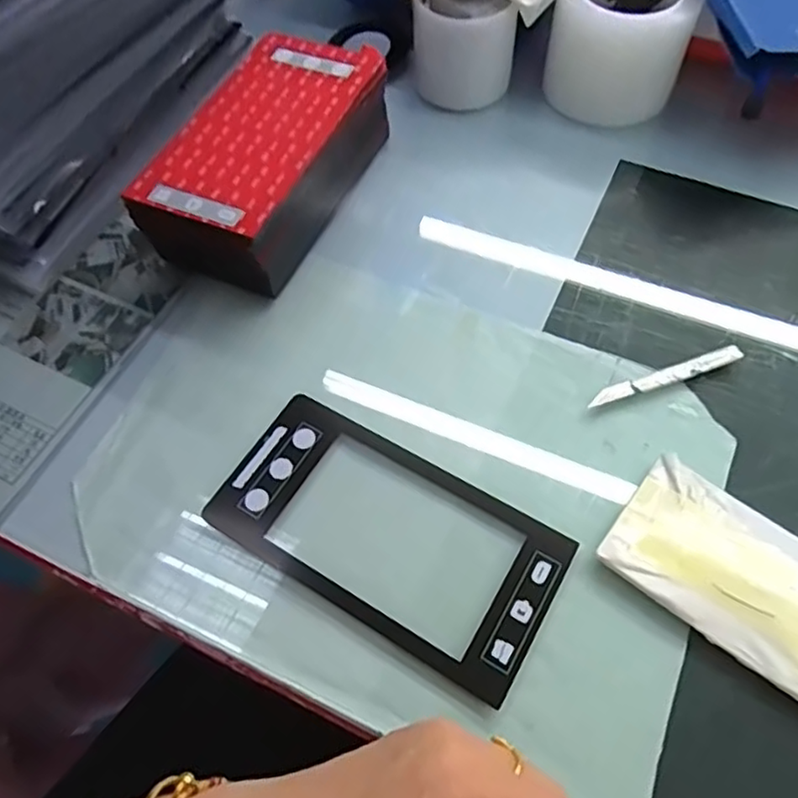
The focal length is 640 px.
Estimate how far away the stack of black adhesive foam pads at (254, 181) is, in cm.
47.9
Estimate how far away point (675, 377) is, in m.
0.411
